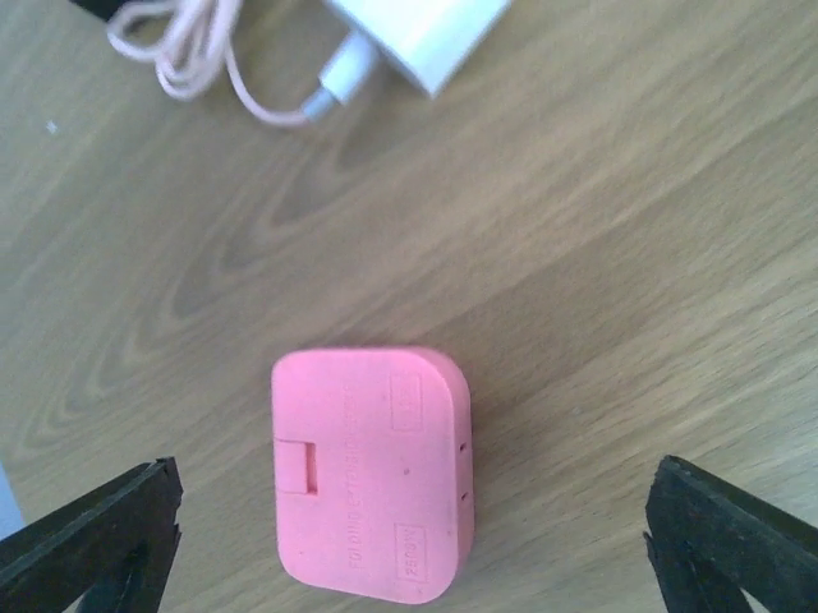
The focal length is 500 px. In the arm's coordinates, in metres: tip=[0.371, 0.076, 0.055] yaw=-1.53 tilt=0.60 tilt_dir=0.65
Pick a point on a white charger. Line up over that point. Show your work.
White charger: at (424, 37)
Where the gripper would land: (452, 457)
Gap right in the image: about -0.002 m
Gap up in the image: about 0.099 m
Image right, in the arm's axes = (cos(yaw), sin(yaw)) = (cos(-1.53), sin(-1.53)) = (0.041, -0.999)
Image up, in the arm's axes = (-sin(yaw), cos(yaw)) = (0.999, 0.041)
Move = gap right * image right + gap up * image up = -0.002 * (0.041, -0.999) + 0.099 * (0.999, 0.041) = (0.099, 0.006) m
New position = tip + move = (0.371, 0.076) + (0.099, 0.006) = (0.470, 0.082) m
Distance to move = sqrt(0.099^2 + 0.006^2) = 0.099 m
Lined up before the move (within 0.02 m)? 0.099 >= 0.02, so no
